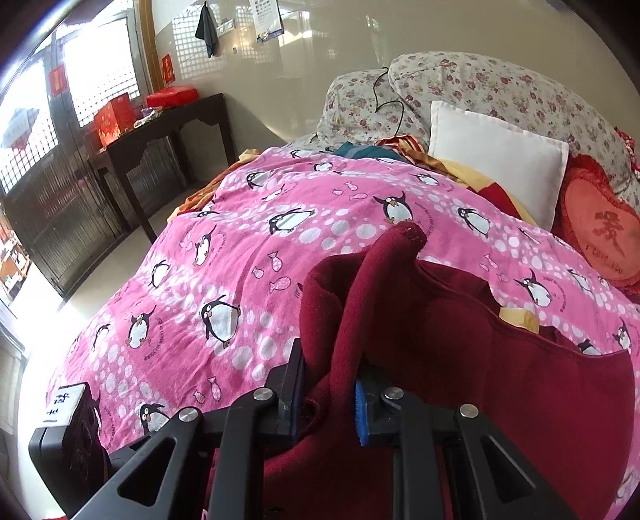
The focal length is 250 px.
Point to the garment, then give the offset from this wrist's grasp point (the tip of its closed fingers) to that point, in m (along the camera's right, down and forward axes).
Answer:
(440, 320), offset (0.076, -0.013, 0.016)

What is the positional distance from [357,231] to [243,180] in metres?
0.31

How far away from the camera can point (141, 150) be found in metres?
0.96

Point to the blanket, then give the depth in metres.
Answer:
(240, 248), 0.255 metres

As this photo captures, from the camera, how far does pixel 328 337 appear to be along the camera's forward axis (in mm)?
103

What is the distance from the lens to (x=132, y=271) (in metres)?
1.41

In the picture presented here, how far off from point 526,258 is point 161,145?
2.56 m

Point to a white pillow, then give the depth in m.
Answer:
[496, 155], 0.415 m

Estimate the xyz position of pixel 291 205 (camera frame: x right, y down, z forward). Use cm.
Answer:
(-3.8, -9.7, 29.6)

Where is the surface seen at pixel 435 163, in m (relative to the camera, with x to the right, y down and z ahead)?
(0.270, -0.287, 0.491)

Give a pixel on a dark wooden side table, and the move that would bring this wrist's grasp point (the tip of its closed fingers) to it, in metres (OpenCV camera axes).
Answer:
(168,124), offset (-0.907, -0.981, 0.895)

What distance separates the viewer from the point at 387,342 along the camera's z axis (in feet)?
0.43

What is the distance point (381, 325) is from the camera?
12.7 cm

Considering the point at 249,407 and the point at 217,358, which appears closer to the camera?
the point at 249,407

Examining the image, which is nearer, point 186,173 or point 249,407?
point 249,407

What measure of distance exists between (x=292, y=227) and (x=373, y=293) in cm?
17.9

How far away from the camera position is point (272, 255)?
0.23m

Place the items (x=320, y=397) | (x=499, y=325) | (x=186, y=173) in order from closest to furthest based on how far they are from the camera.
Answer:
(x=320, y=397), (x=499, y=325), (x=186, y=173)

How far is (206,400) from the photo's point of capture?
0.20m

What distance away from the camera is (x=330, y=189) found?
11.45 inches

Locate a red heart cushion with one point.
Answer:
(599,232)

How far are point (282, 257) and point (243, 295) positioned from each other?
0.170 feet
